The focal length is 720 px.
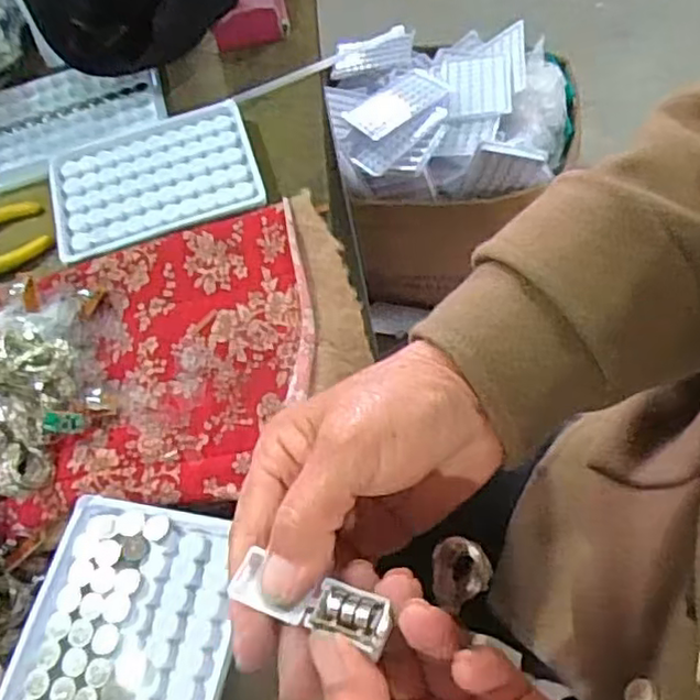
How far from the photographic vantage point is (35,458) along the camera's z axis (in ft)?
1.14

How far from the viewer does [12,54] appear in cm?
51.8

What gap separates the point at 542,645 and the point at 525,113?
739 mm

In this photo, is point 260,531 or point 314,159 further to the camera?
point 314,159

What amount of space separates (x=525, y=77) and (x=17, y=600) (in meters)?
0.88

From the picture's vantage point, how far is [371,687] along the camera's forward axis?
0.727 ft

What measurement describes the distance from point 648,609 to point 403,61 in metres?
0.90

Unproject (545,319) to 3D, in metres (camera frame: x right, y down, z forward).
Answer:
(0.073, -0.011, 0.267)

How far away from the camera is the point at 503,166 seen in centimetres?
90.2

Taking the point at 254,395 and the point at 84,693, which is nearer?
the point at 84,693

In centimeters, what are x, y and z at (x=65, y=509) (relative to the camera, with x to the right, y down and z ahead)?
(-13.6, 7.6, 34.3)

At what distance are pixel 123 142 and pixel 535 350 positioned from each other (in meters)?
0.33

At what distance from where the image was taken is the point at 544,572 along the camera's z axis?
17.57 inches

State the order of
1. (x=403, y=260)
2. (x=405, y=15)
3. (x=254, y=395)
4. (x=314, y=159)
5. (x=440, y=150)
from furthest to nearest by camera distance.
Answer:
(x=405, y=15) → (x=403, y=260) → (x=440, y=150) → (x=314, y=159) → (x=254, y=395)

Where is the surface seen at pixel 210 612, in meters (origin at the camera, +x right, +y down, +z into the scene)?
(-0.060, 0.113, 0.309)

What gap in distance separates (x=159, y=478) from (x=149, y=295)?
0.372ft

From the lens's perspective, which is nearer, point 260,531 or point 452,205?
point 260,531

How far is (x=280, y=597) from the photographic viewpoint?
0.24 meters

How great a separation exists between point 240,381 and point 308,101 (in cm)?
21.9

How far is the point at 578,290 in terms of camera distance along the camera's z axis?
269mm

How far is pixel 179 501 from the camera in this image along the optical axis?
33.9 centimetres

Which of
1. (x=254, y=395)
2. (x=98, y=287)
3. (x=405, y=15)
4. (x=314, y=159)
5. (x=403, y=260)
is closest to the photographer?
(x=254, y=395)

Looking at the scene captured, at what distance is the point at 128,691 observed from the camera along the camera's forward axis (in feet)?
0.97
